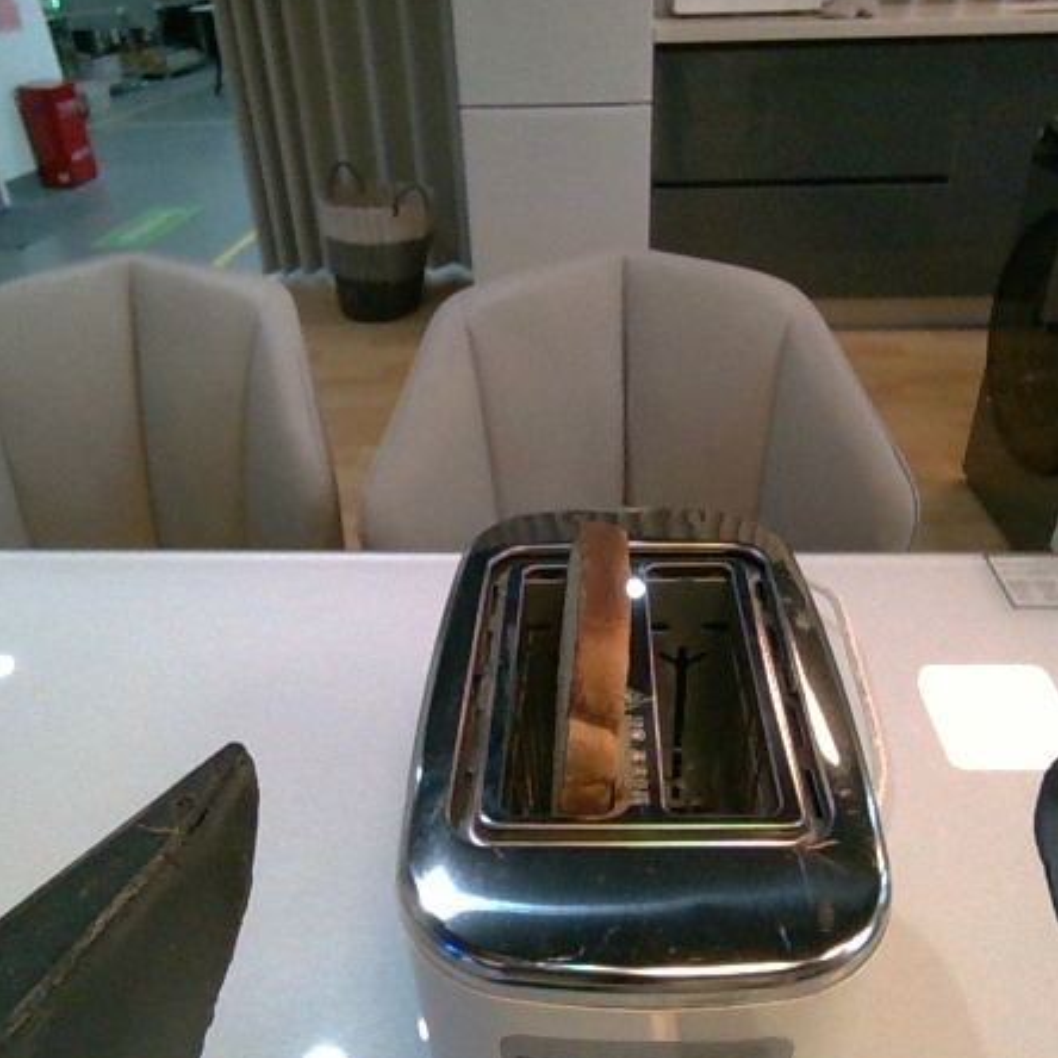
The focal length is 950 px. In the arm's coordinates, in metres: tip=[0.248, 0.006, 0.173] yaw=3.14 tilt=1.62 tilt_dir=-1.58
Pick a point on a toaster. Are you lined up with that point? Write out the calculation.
Toaster: pixel (639, 906)
Spot straight below the gripper: below the picture
Gap right in the picture ≈ 0.009 m
Gap up in the picture ≈ 0.118 m
Picture right, in the arm's axes = (cos(yaw), sin(yaw)) = (cos(3.14), sin(3.14)) = (-1.000, 0.002)
Picture up, in the arm's axes = (-sin(yaw), cos(yaw)) = (-0.002, -1.000)
Move = gap right · picture right + gap up · picture up = 0.009 · (-1.000, 0.002) + 0.118 · (-0.002, -1.000) = (-0.009, -0.118) m
New position = tip + move = (0.248, 0.006) + (-0.009, -0.118) = (0.239, -0.112) m
Length of the move = √((-0.009)² + (-0.118)²) = 0.118 m
Lined up (within 0.02 m)? 0.118 ≥ 0.02, so no
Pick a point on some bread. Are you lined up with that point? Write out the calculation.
Bread: pixel (596, 668)
Spot straight below the gripper: below the picture
Gap right in the picture ≈ -0.001 m
Gap up in the picture ≈ 0.182 m
Picture right, in the arm's axes = (cos(yaw), sin(yaw)) = (cos(3.14), sin(3.14)) = (-1.000, 0.002)
Picture up, in the arm's axes = (-sin(yaw), cos(yaw)) = (-0.002, -1.000)
Move = gap right · picture right + gap up · picture up = -0.001 · (-1.000, 0.002) + 0.182 · (-0.002, -1.000) = (0.001, -0.182) m
New position = tip + move = (0.248, 0.006) + (0.001, -0.182) = (0.249, -0.176) m
Length of the move = √(0.001² + (-0.182)²) = 0.182 m
Lined up (within 0.02 m)? 0.182 ≥ 0.02, so no
